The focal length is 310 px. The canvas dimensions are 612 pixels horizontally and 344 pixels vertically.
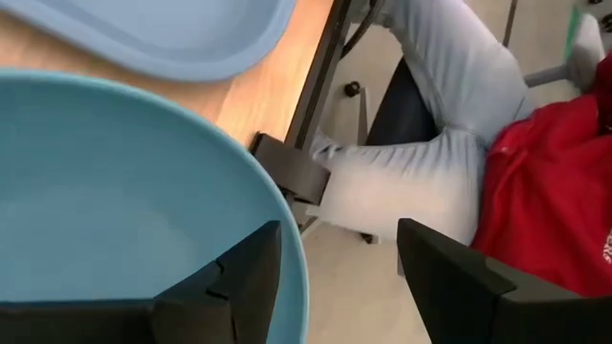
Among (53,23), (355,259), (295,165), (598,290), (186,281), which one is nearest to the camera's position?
(186,281)

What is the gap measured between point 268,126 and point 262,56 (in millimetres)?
42

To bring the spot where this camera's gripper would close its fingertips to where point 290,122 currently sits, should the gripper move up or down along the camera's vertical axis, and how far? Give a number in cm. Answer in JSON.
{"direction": "up", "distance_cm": 5.4}

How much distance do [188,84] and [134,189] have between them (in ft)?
0.20

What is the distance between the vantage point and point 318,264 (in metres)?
1.12

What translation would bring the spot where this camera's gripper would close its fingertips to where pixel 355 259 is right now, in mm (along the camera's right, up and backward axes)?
(173, -312, -1105)

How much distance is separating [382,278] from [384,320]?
186 mm

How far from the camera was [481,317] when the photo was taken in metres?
0.06

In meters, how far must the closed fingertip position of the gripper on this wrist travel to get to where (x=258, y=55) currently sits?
0.12

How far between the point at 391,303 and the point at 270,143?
1.34 metres

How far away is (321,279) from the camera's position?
1.13 m

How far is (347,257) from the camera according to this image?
46.98 inches

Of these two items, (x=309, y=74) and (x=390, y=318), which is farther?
(x=390, y=318)

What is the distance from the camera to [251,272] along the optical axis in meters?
0.07

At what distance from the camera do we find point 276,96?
199mm

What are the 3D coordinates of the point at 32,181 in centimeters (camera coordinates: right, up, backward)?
(-11.7, -0.3, -13.0)

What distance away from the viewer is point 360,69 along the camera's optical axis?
124.4 cm

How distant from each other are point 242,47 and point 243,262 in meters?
0.13

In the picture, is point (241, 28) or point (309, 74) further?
point (309, 74)

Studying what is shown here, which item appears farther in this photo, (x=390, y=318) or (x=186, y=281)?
(x=390, y=318)

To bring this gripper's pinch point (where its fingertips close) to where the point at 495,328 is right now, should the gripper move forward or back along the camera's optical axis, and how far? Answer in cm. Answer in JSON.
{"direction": "back", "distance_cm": 5.0}

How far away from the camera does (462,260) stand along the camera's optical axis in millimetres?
73

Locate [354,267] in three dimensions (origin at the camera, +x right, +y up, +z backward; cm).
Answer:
(17.9, -36.1, -121.3)

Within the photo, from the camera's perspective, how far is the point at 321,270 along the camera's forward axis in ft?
3.70

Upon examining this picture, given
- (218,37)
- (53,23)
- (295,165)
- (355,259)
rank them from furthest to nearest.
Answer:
(355,259) > (295,165) > (218,37) > (53,23)

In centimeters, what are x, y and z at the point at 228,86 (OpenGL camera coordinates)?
(-4.7, 5.2, -18.1)

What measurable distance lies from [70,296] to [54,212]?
39 mm
